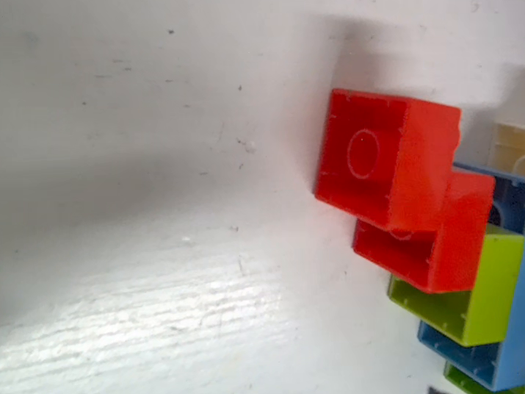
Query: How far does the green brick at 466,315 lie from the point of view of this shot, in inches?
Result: approximately 5.7 inches
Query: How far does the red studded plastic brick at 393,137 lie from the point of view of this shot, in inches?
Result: approximately 4.9 inches
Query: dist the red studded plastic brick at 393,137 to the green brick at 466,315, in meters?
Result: approximately 0.059 meters
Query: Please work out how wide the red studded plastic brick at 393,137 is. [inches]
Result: approximately 1.4 inches
